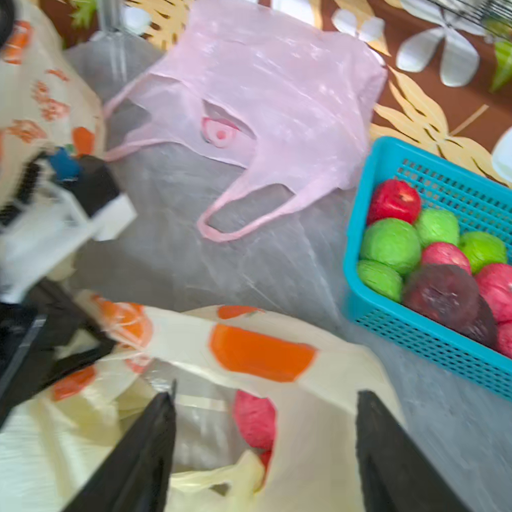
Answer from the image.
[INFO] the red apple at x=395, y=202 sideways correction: right by 0.175 metres
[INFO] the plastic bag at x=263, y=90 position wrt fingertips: left by 0.003 metres, up by 0.020 metres, forward by 0.441 metres
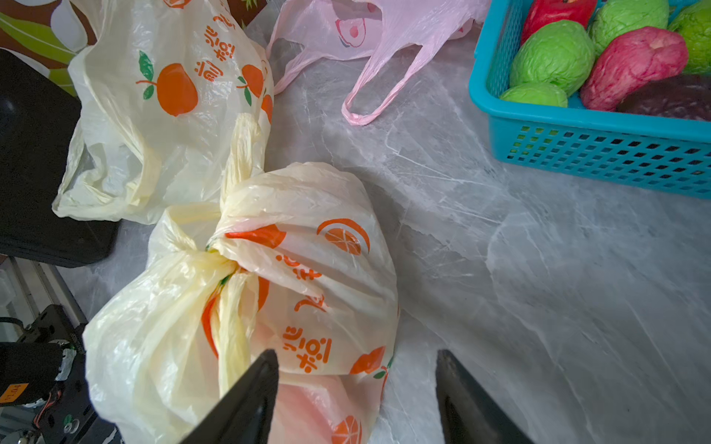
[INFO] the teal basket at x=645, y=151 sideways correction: right by 0.227 metres
